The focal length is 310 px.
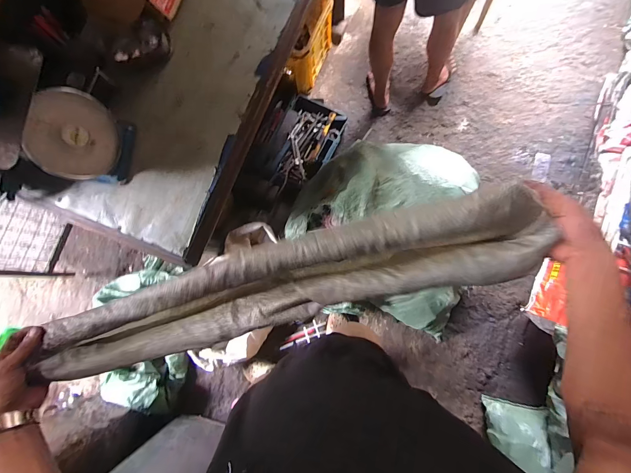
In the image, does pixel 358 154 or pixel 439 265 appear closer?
pixel 439 265

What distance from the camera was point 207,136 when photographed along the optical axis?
844 millimetres

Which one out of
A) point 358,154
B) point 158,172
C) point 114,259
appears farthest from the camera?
point 114,259

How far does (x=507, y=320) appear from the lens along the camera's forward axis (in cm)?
139.5

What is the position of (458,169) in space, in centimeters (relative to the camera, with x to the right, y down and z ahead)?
(57.5, -27.1, 126.4)

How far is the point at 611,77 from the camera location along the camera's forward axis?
1.468 metres

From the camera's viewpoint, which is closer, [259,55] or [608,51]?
[259,55]

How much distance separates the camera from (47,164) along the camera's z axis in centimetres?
69.7

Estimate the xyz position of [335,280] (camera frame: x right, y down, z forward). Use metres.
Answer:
(0.036, 0.078, 0.546)

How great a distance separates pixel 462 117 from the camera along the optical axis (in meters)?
1.591

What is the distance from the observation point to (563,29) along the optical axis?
1625 mm

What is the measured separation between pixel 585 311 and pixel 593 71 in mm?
1815

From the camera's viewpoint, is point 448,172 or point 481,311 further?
point 481,311

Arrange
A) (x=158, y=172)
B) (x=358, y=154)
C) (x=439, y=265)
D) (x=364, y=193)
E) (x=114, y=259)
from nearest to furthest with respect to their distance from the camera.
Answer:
(x=439, y=265) < (x=158, y=172) < (x=364, y=193) < (x=358, y=154) < (x=114, y=259)

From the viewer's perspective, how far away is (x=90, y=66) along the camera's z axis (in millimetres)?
779

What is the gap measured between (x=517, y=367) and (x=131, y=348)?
148.1 centimetres

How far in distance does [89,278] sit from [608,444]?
1.814 m

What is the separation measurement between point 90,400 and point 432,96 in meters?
2.052

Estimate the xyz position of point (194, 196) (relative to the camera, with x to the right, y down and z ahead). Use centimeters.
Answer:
(-31.3, -10.2, 80.6)

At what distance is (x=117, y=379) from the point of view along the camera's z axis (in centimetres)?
129.8

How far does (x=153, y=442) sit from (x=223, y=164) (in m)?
1.059

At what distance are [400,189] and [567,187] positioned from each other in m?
0.872

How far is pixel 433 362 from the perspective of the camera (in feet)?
4.627
